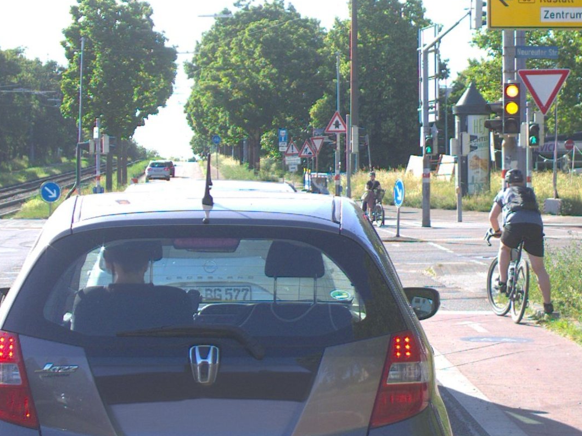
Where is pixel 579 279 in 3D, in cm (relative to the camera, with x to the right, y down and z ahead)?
(344, 73, 2244)

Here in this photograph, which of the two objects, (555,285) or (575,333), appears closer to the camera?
(575,333)

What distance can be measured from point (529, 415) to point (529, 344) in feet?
18.0

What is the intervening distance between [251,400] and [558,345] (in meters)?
12.8

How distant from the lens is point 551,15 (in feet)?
98.2

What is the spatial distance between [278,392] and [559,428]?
6.52m

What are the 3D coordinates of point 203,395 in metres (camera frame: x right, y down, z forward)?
(-0.28, 0.57, 6.03)

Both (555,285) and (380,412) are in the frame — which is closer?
(380,412)

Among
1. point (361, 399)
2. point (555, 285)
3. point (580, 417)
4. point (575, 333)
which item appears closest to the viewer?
point (361, 399)

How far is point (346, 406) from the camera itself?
5.93 m

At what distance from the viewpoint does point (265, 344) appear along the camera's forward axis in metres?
7.42

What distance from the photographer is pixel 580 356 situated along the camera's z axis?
17.2 m

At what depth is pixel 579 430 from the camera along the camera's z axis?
479 inches

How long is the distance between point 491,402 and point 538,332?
619 centimetres

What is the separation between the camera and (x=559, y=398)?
1390 centimetres

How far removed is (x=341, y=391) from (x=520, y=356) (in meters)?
11.7

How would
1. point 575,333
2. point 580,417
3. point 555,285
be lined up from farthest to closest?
point 555,285 → point 575,333 → point 580,417

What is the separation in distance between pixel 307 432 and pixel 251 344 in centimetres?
155

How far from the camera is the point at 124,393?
18.5 ft

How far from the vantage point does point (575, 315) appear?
2099 cm

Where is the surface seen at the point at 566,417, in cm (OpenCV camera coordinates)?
(188, 135, 1279)

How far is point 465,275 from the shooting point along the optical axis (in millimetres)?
31140

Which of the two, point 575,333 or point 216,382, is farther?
point 575,333
